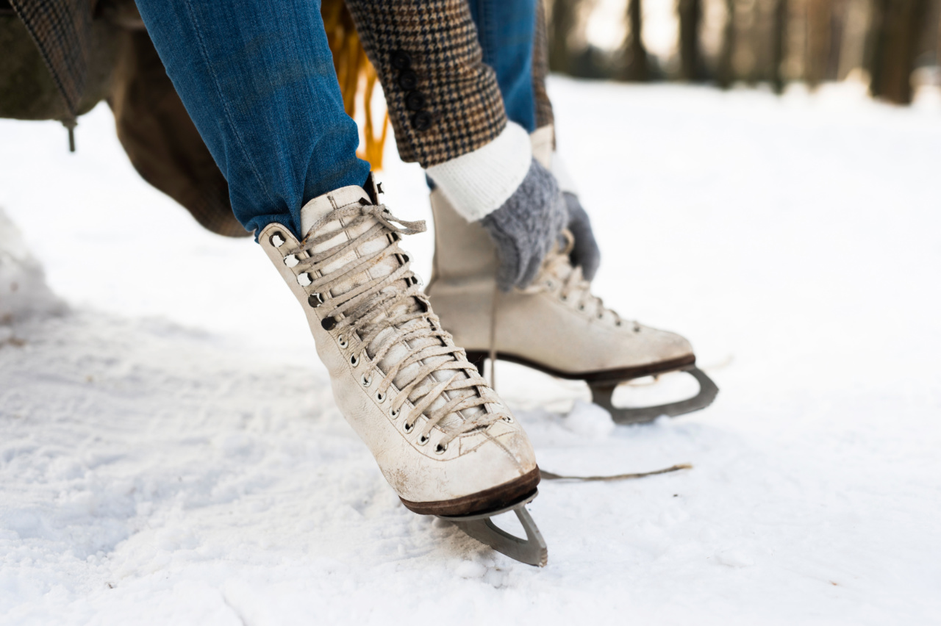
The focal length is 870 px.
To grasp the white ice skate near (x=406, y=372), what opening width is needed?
~9.5 cm

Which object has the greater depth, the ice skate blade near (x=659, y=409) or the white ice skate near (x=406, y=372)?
the ice skate blade

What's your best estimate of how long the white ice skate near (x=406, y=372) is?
~30.9 cm

